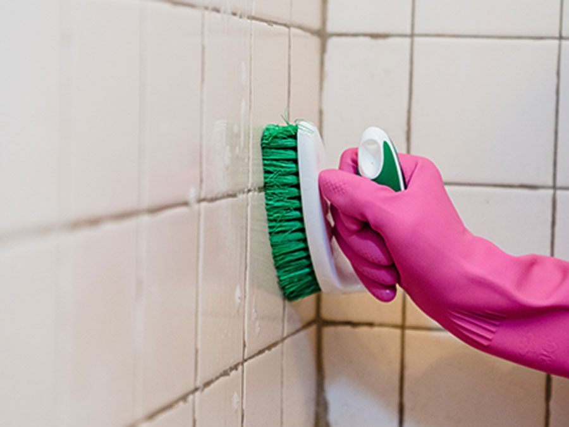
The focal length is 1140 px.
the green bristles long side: 14.5 cm
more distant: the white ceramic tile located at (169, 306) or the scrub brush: the scrub brush
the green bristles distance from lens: 94.5 cm
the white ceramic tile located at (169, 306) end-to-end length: 13.2 cm
